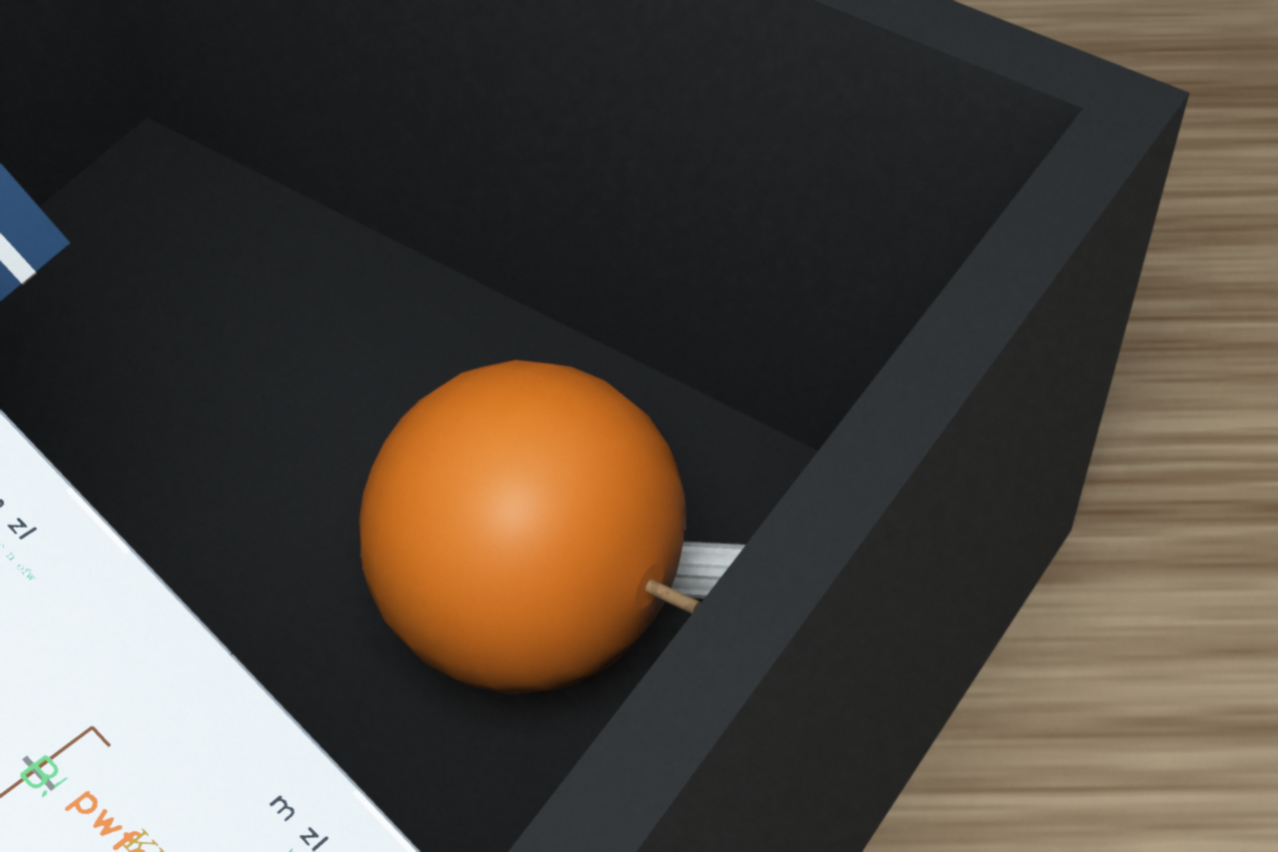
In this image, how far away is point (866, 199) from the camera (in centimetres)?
35.8

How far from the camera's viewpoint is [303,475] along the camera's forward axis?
417 millimetres

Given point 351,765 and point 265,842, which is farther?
point 351,765

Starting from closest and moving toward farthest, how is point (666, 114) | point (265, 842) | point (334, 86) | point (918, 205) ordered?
1. point (265, 842)
2. point (918, 205)
3. point (666, 114)
4. point (334, 86)

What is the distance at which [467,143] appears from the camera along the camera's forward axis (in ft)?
1.370

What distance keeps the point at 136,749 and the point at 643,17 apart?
18.7 centimetres

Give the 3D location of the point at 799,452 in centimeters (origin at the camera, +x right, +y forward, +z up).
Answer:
(3.4, 42.0, -0.6)

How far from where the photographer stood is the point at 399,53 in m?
0.410

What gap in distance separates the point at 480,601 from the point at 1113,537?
14.6cm

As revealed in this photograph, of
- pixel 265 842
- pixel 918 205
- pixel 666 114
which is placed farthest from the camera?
pixel 666 114

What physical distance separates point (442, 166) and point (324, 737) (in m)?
0.129

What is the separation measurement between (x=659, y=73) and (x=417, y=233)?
104mm

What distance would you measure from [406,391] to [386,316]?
2.3 centimetres

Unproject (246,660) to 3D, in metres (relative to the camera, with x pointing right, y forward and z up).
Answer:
(-0.078, 0.388, -0.047)

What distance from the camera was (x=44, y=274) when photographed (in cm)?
45.5

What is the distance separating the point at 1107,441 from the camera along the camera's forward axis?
1.394 feet

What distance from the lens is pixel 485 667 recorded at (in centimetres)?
34.5

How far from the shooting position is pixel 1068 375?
33.3 centimetres

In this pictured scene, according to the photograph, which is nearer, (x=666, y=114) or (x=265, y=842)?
(x=265, y=842)

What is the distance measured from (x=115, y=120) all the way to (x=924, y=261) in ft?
0.723

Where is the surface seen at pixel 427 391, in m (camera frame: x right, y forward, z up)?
(-0.046, 0.432, 0.008)

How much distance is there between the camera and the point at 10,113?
44.8cm
